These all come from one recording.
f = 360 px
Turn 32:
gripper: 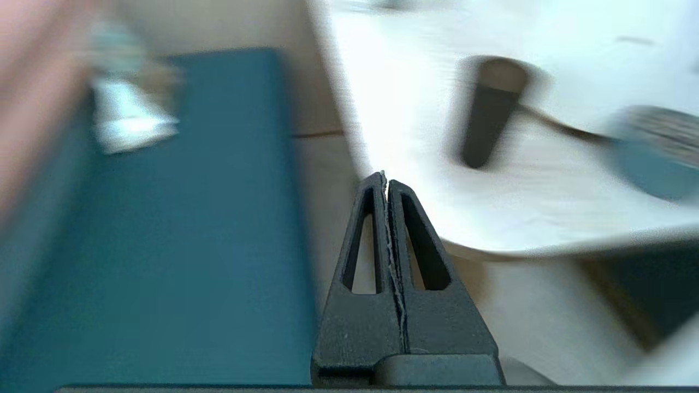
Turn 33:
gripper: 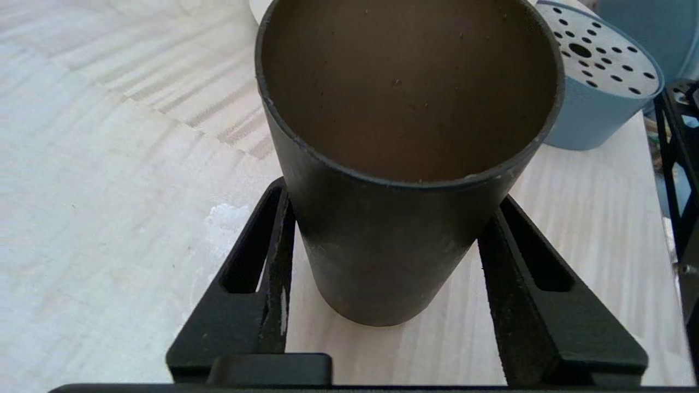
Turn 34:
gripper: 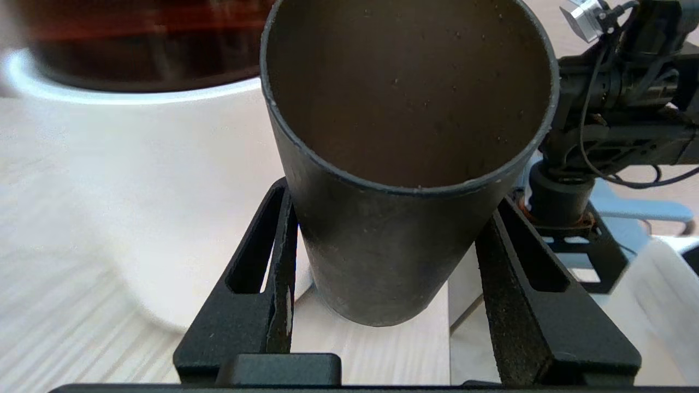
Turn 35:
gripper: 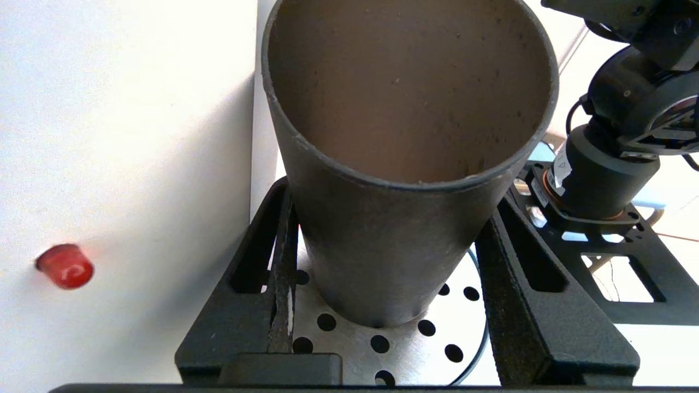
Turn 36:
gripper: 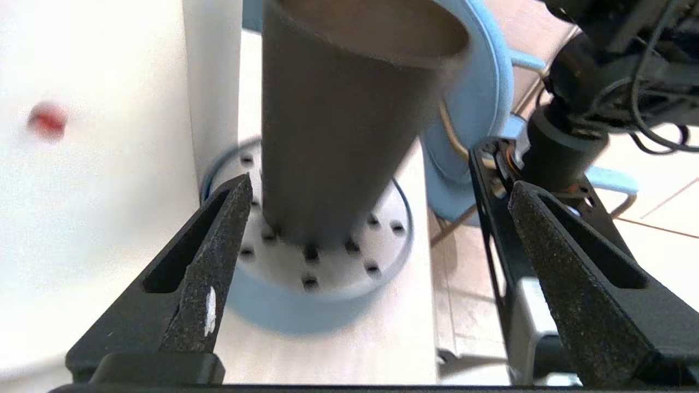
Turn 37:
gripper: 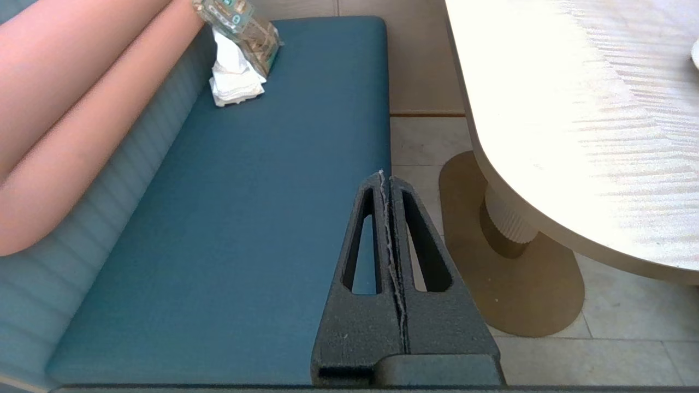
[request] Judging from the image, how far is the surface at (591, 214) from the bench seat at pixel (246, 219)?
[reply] approx. 0.581 metres
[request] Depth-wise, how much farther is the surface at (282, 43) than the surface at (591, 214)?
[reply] approx. 0.883 metres
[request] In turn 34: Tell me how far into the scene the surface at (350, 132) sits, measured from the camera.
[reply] approx. 0.169 metres
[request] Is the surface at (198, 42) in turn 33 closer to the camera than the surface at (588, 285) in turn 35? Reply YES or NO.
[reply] YES
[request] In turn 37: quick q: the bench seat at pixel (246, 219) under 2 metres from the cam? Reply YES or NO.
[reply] YES
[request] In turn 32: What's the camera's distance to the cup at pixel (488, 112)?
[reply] approx. 0.379 metres
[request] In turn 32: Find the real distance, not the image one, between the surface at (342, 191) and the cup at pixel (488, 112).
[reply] approx. 1.221 metres
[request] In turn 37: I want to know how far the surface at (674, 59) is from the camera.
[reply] approx. 0.458 metres
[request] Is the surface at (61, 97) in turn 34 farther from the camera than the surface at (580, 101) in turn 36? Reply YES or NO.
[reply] NO
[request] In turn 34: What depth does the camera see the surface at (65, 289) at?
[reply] approx. 0.383 metres
